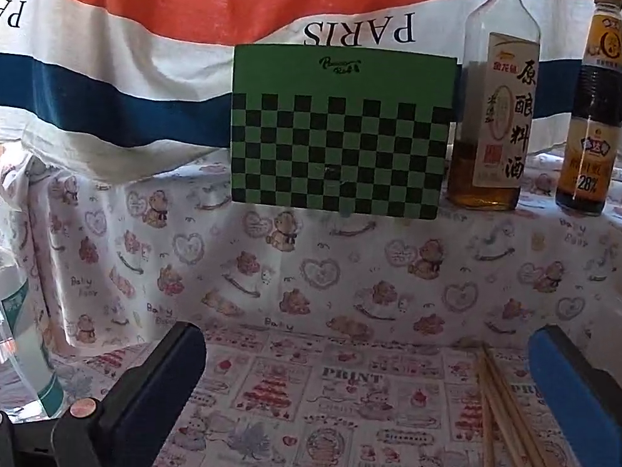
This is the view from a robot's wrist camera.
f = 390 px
<question>Which side is the green checkered box at 343,134 on compared to the dark sauce bottle in the image, right or left?</question>
<answer>Left.</answer>
<question>Is the measured width of the green checkered box at 343,134 above 7.1 centimetres?</question>
<answer>Yep.</answer>
